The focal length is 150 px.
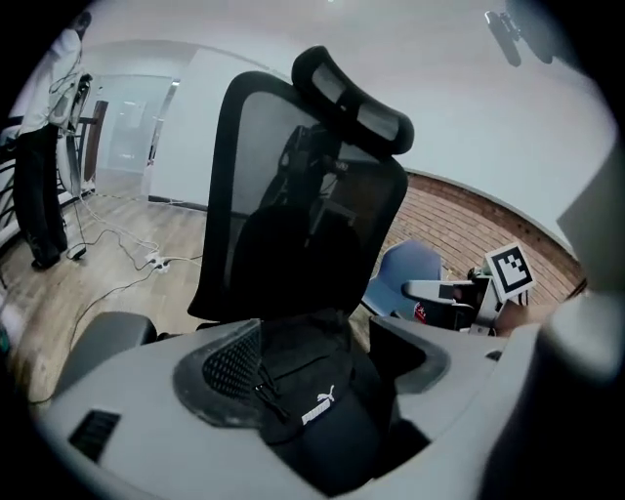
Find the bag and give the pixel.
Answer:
[317,415]

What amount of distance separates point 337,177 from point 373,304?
757 mm

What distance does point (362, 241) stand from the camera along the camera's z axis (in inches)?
15.60

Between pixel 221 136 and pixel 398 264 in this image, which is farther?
pixel 398 264

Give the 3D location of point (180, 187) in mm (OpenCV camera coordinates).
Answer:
(-1728, -803, 1453)

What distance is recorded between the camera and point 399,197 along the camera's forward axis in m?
0.407

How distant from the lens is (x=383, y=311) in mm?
790

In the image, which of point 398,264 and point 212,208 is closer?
point 212,208

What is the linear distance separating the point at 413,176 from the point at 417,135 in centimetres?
44.3

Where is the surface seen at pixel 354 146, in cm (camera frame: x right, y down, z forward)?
(10.0, -24.6, 30.8)

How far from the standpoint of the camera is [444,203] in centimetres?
101.3

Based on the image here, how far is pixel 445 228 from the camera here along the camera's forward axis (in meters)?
1.002

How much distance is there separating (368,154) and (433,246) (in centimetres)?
120.0

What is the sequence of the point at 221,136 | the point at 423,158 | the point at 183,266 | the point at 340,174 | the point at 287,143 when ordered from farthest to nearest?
the point at 423,158 → the point at 183,266 → the point at 340,174 → the point at 287,143 → the point at 221,136

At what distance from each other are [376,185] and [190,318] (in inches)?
40.64

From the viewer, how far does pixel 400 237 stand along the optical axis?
52.88 inches

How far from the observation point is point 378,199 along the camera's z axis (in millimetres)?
378

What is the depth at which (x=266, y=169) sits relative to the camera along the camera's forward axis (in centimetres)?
24.6
